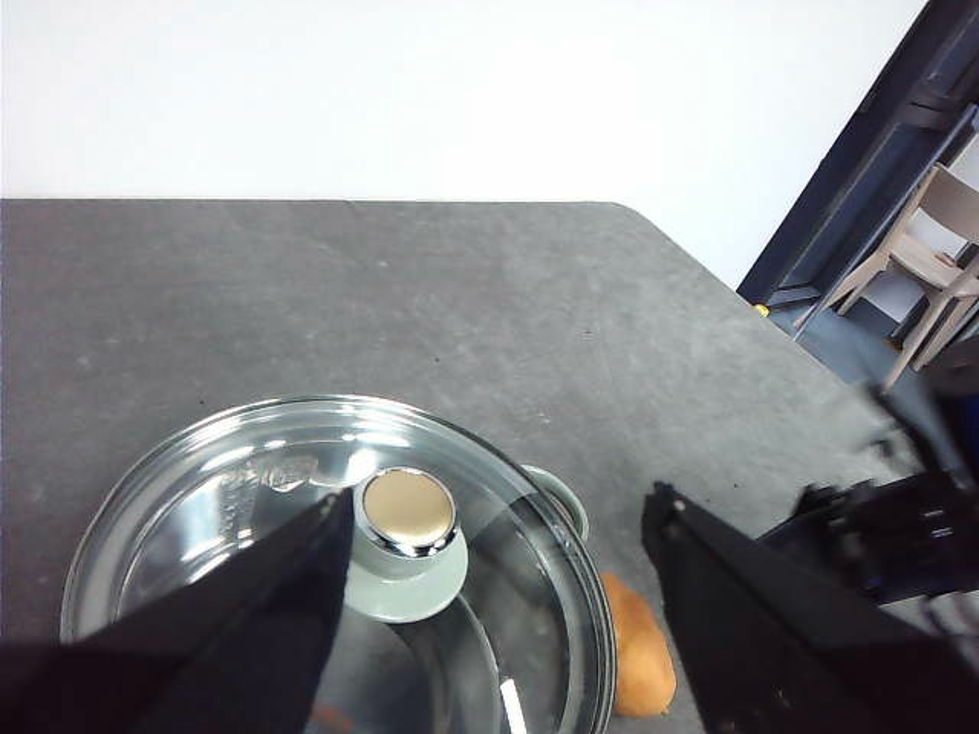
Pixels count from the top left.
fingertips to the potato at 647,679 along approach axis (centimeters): 23.5
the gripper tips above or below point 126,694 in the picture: above
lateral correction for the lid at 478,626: left
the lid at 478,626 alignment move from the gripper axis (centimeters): 1.4 to the left, then 21.7 down
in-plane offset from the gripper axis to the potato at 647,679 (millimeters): 94 to the right, then 273 down
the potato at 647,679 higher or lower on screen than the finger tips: lower
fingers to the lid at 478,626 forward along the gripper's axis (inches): 8.6
